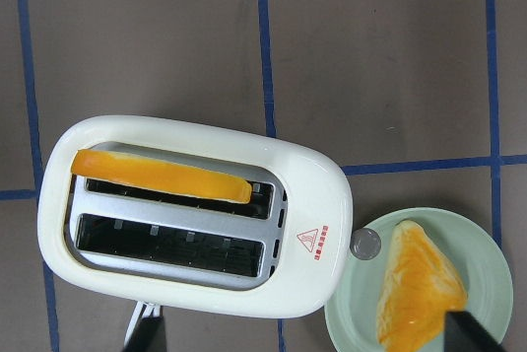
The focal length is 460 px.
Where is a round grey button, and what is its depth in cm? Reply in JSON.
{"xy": [364, 244], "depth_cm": 34.6}
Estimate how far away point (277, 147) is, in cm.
32.5
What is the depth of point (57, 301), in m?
0.486
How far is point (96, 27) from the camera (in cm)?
46.6
